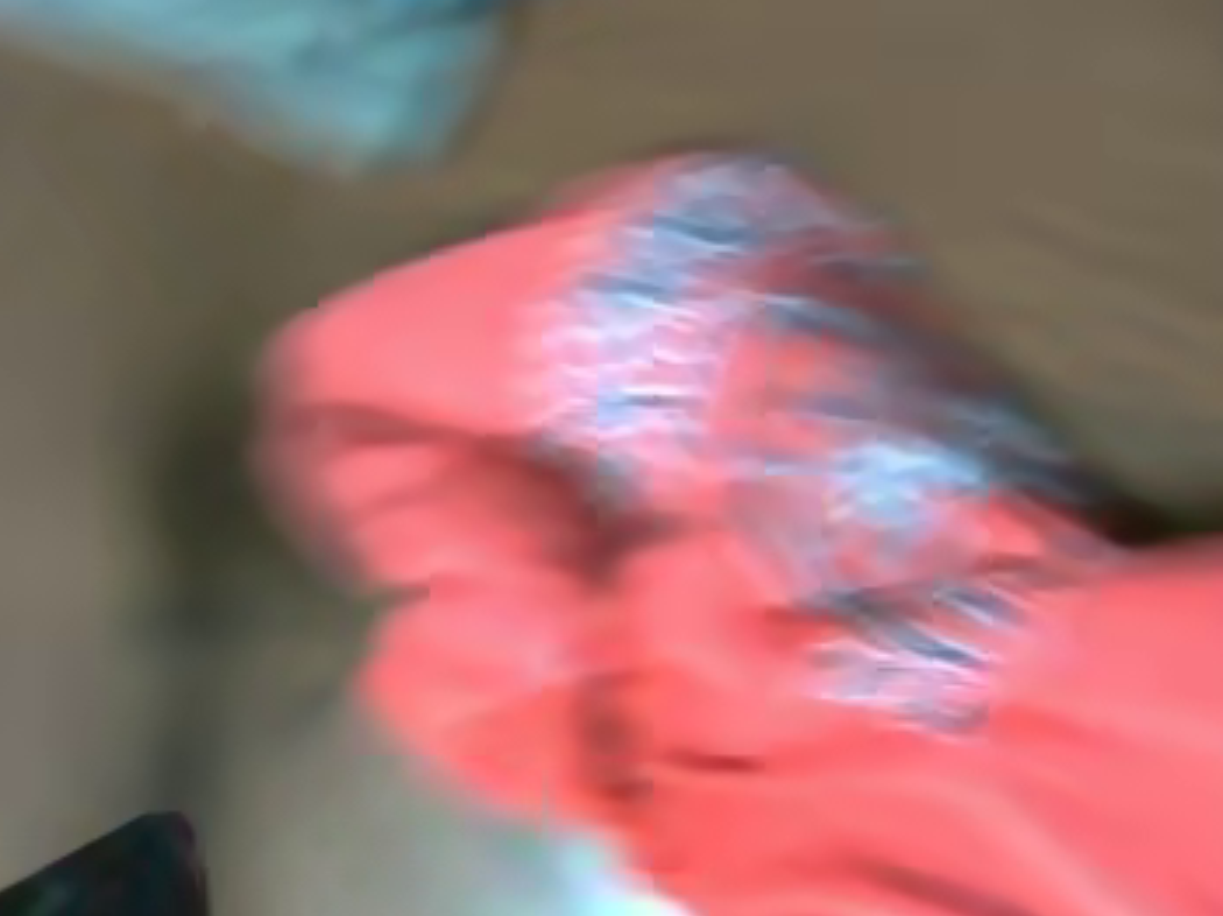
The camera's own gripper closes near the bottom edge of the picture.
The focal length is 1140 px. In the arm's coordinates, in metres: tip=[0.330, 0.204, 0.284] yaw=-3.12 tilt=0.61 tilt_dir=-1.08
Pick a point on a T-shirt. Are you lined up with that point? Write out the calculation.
T-shirt: at (1050, 875)
Going straight down, the gripper lands at: (1025, 686)
Offset right in the image ~ 0.007 m
Offset up in the image ~ -0.060 m
Image right, in the arm's axes = (cos(yaw), sin(yaw)) = (cos(-3.12), sin(-3.12)) = (-1.000, -0.022)
Image up, in the arm's axes = (-sin(yaw), cos(yaw)) = (0.022, -1.000)
Move = offset right * image right + offset up * image up = 0.007 * (-1.000, -0.022) + (-0.060) * (0.022, -1.000) = (-0.008, 0.060) m
New position = tip + move = (0.330, 0.204) + (-0.008, 0.060) = (0.322, 0.264) m
Distance to move = sqrt((-0.008)**2 + 0.060**2) = 0.061 m
Lined up (within 0.02 m)? 0.061 >= 0.02, so no
